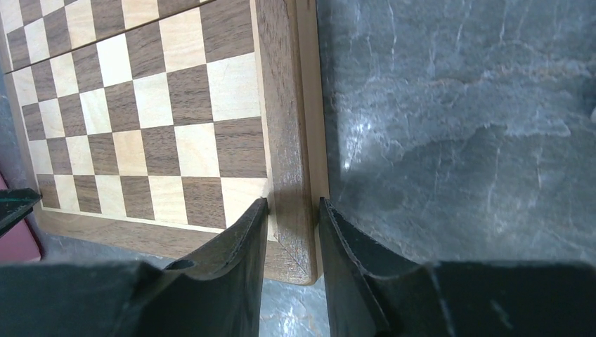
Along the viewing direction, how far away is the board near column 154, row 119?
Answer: 18.0 centimeters.
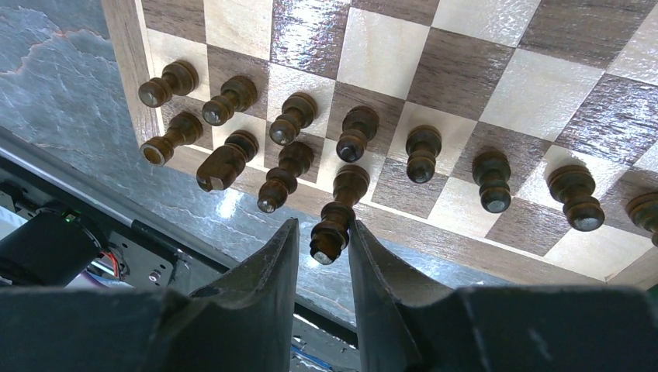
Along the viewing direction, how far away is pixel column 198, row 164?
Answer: 19.8 centimeters.
